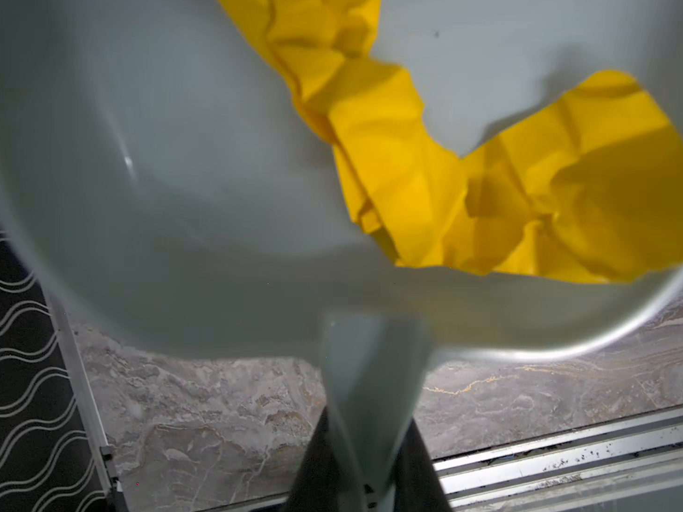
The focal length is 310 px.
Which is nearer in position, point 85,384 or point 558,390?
point 558,390

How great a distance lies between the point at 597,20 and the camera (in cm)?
7.4

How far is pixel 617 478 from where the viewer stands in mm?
347

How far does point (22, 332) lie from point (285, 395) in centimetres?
31.6

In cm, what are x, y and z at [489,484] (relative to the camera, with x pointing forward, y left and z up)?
(36.6, -17.8, -25.6)

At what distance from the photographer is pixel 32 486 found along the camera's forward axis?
38.9cm

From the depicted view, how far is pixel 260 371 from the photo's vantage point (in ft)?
1.24

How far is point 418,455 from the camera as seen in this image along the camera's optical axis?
76 millimetres

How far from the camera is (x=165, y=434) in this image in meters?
0.40

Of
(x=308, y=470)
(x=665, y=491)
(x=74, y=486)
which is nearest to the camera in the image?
(x=308, y=470)

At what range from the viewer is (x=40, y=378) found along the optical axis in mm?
417

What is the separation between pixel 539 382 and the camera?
1.142ft

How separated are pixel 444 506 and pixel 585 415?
410mm

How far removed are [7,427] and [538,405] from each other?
58.9 cm

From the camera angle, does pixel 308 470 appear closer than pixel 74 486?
Yes

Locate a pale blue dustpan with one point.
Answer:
(124, 178)

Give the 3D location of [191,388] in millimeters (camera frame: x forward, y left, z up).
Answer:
(389, 173, -145)

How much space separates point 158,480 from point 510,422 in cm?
42.6
